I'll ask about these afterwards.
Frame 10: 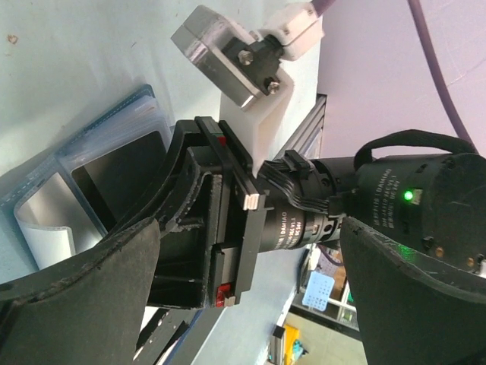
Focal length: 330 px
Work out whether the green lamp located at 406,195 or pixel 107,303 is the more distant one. The green lamp located at 406,195
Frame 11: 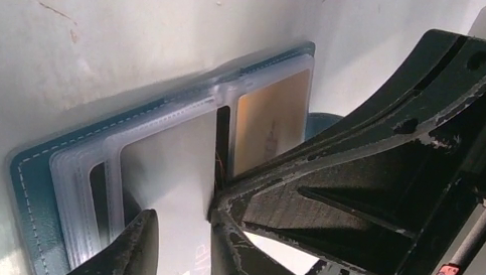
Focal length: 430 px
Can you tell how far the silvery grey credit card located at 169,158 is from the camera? 16cm
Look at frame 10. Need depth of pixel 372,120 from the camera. 70cm
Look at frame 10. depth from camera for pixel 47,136 17cm
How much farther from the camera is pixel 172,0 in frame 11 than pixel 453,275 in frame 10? 6cm
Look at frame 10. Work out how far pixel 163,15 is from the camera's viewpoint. 23cm
